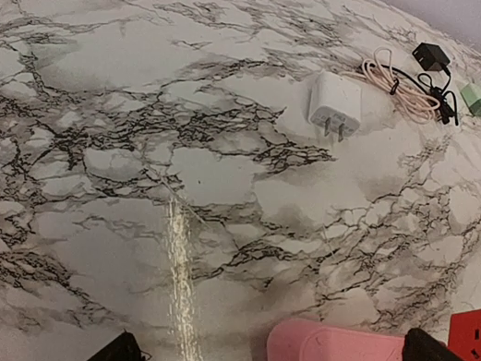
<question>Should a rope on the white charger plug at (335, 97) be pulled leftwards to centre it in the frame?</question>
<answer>yes</answer>
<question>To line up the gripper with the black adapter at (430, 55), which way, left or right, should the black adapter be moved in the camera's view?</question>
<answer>left</answer>
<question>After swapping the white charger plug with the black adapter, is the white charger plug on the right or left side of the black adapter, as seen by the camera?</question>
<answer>right</answer>
